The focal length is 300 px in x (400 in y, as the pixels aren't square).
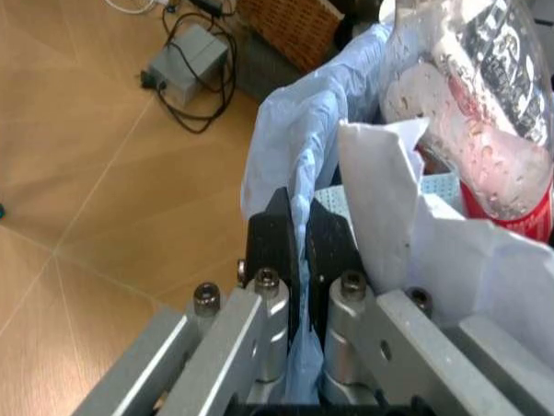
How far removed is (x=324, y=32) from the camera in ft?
2.767

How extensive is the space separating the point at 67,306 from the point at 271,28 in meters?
0.743

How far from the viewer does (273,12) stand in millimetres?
862

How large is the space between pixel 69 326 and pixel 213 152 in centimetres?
44.8

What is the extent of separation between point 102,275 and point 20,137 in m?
0.315

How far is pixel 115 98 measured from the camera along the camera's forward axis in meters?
0.772

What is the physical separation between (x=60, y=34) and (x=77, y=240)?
508mm

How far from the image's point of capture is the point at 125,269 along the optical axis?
591 millimetres

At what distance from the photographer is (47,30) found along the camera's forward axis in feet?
2.589

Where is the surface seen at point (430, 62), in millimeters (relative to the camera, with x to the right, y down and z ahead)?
(52, -37, 102)

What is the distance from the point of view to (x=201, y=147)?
2.634ft

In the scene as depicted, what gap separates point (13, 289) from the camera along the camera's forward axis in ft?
1.656

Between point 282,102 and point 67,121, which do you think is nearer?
point 282,102

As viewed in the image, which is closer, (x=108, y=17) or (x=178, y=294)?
(x=178, y=294)

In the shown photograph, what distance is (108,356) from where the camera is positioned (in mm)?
515

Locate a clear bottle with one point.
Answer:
(477, 105)

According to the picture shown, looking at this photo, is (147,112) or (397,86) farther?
(147,112)

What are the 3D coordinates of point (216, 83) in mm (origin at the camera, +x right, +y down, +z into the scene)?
(-191, -296, 933)
